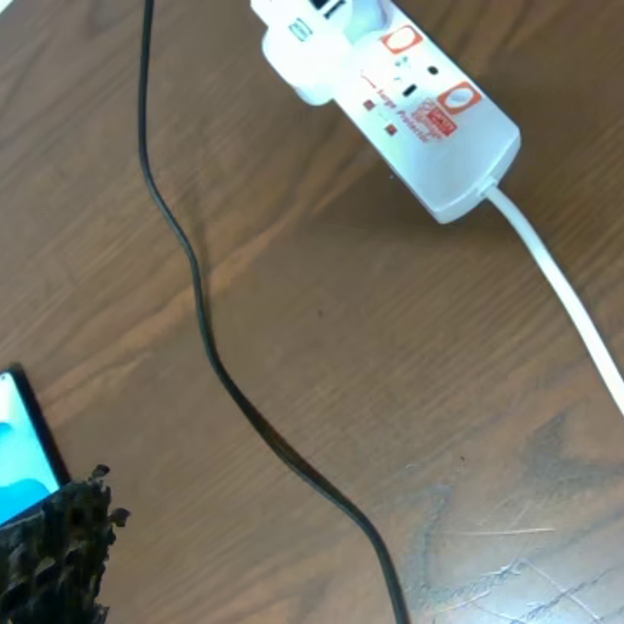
Operator: How far sideways must you move the gripper to be aligned with the phone @ (9,458)? In centimeters, please.
Robot: Looks like 24.8 cm left.
